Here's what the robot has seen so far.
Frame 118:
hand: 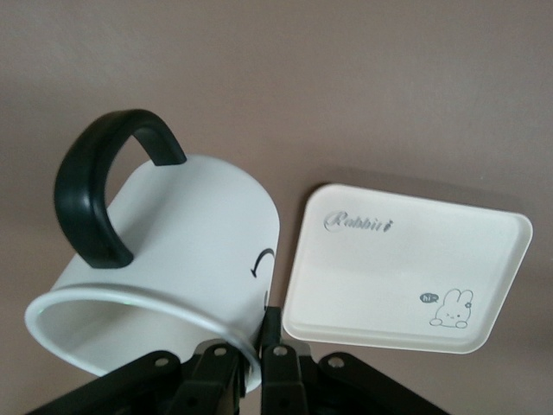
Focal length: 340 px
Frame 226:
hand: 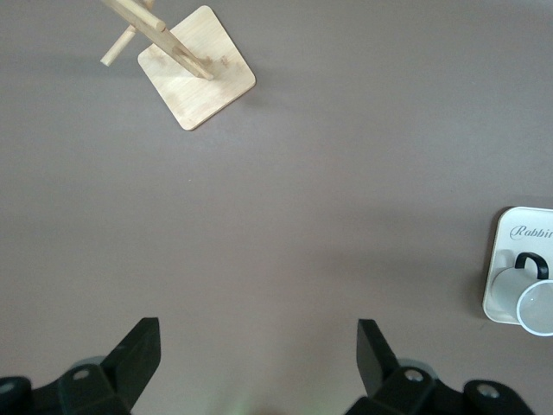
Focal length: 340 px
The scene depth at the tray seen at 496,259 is 61.2 cm.
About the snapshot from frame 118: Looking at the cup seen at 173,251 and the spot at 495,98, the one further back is the spot at 495,98.
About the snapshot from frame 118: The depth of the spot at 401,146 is 39.4 cm.
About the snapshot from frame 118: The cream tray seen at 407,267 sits 44.3 cm from the camera.
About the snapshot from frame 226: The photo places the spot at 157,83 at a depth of 60.3 cm.
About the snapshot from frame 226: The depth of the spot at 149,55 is 59.7 cm.
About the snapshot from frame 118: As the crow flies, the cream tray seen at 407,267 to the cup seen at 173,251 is 38.8 cm.
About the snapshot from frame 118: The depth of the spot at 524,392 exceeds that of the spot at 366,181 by 13.2 cm.
